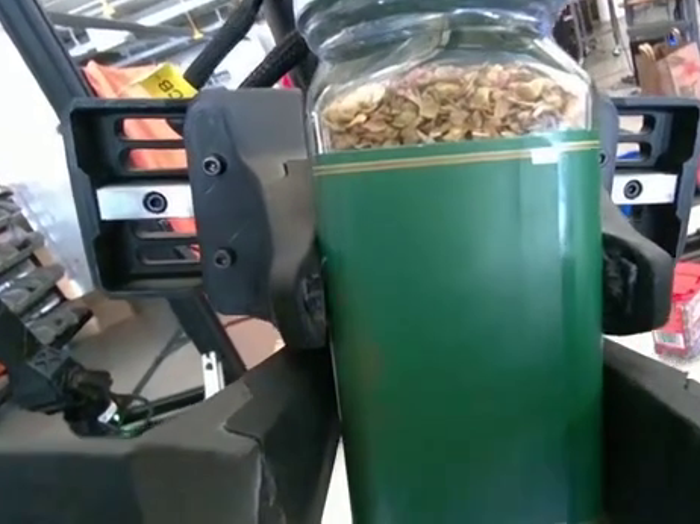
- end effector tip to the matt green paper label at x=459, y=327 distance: 3.9 centimeters.
